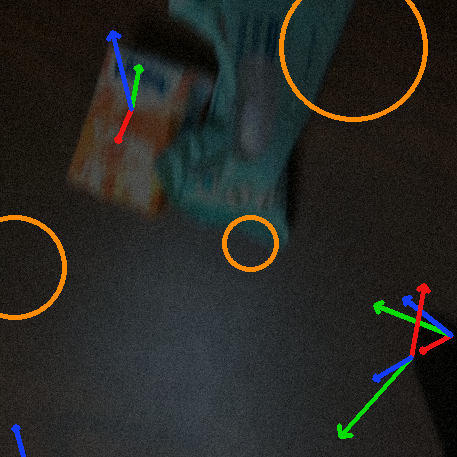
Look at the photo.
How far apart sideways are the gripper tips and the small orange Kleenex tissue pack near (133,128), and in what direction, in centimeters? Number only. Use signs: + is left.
+1.9
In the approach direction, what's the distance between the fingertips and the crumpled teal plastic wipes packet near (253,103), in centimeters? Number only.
11.7
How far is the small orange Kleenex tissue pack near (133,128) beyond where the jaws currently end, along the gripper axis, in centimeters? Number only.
13.9
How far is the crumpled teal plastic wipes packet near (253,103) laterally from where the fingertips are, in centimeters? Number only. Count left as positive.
-3.3
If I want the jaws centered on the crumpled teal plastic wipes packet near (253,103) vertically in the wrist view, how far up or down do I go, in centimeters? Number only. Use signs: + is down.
-2.9
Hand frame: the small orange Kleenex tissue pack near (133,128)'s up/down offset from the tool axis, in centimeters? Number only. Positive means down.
-1.2
